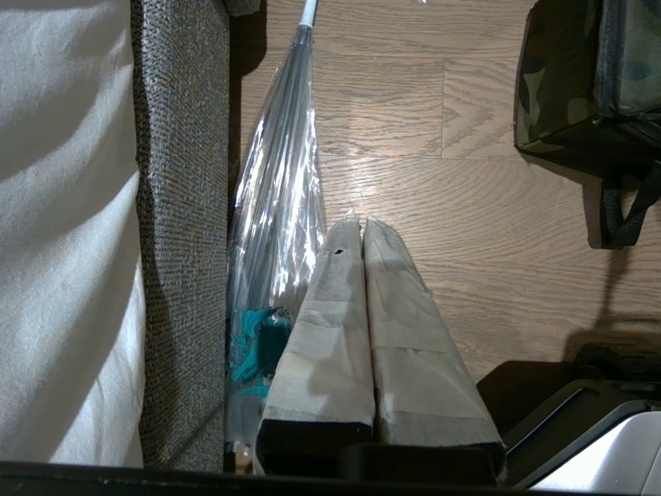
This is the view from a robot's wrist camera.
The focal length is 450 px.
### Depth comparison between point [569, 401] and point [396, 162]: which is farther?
point [396, 162]

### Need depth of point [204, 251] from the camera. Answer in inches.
15.1 inches

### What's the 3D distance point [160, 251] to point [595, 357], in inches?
21.6 inches

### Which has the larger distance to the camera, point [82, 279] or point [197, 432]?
point [197, 432]

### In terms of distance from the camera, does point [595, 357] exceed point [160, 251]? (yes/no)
yes

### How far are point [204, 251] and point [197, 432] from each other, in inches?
6.0 inches

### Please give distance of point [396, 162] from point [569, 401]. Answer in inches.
13.4 inches

